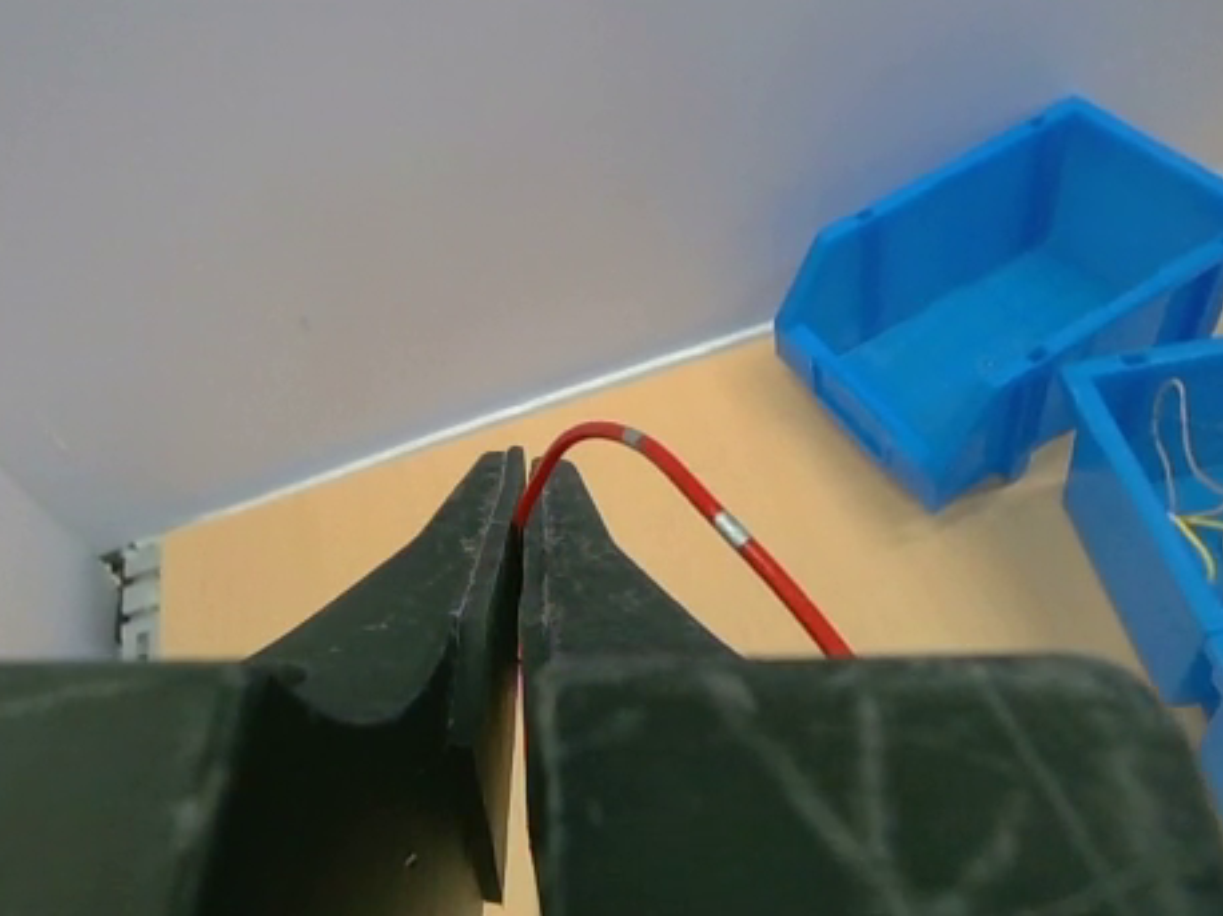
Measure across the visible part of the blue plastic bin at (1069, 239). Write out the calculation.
Actual size ≈ 25.0 cm
Edge pixels: (834, 416), (1181, 158)
Apparent size = sqrt((1181 - 834)^2 + (416 - 158)^2) = 432 px
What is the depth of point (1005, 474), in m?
0.61
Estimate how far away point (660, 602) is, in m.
0.09
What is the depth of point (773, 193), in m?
0.65
